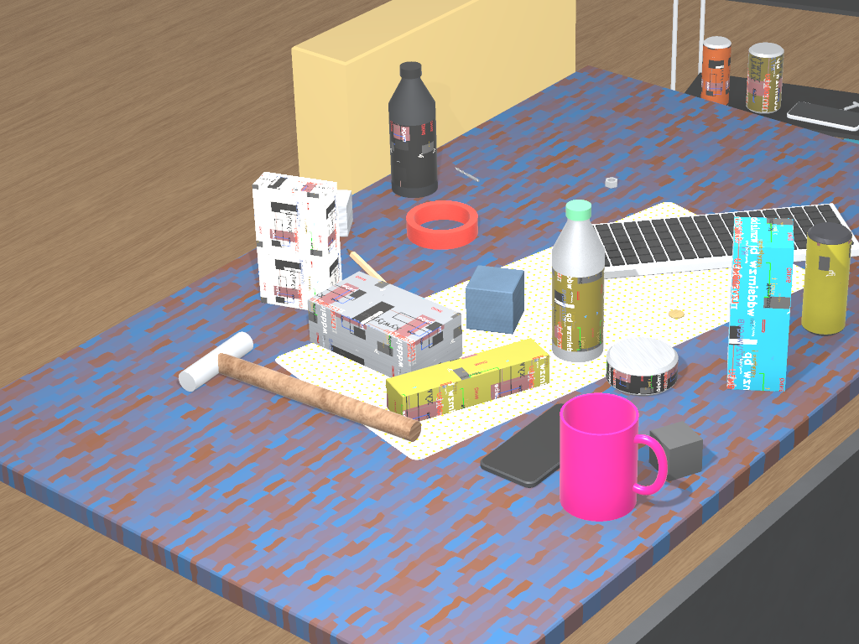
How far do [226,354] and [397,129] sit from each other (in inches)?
19.96

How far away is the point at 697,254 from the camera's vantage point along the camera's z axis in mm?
2812

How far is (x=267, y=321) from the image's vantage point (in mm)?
2723

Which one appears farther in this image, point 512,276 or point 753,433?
point 512,276

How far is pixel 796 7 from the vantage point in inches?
155.86

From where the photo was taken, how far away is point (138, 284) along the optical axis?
13.572 feet

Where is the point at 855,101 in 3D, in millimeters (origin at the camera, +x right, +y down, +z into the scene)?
(819, -425, 4166)

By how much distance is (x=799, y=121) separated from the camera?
13.434ft

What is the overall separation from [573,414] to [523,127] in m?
0.931

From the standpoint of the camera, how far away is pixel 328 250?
8.818 ft

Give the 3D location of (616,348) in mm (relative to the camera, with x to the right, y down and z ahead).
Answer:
(223, 31, 2575)

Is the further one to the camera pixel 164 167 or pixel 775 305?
pixel 164 167

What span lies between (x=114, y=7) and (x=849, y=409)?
2425 mm

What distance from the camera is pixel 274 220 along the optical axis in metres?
2.694

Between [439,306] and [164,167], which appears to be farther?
[164,167]

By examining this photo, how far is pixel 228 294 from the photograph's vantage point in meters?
2.785

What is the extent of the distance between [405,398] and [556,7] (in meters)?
1.761
